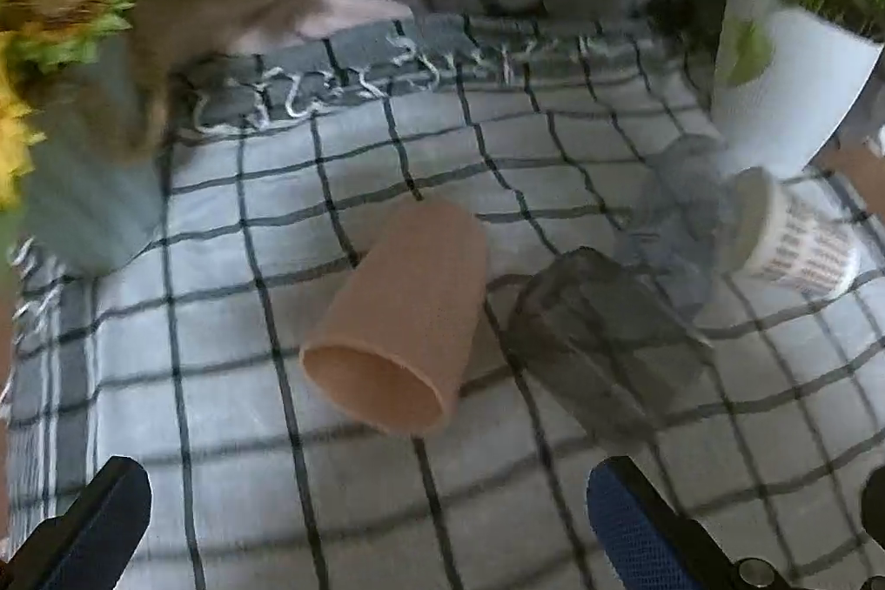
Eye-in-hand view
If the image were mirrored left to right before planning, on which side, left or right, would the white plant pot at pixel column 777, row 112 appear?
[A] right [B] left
B
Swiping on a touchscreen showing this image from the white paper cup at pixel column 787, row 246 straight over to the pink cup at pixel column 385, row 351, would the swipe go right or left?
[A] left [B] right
A
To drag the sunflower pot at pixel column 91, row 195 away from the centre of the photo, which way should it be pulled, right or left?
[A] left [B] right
A
